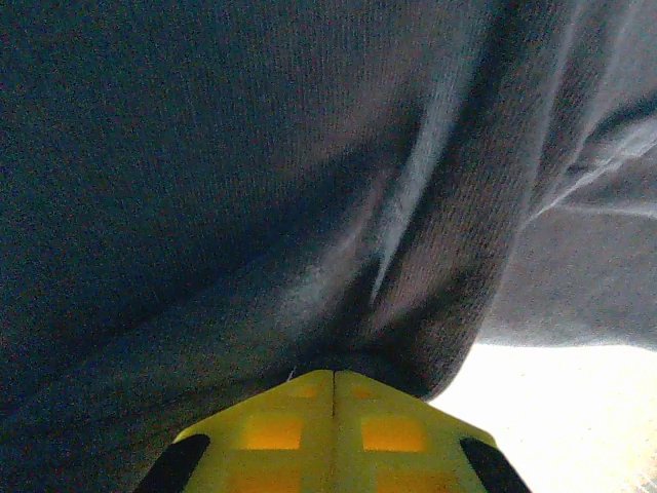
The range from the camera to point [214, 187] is 84 mm.
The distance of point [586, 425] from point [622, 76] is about 225 mm.
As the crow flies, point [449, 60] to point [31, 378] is 116 mm.
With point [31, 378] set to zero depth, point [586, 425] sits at 158 mm.
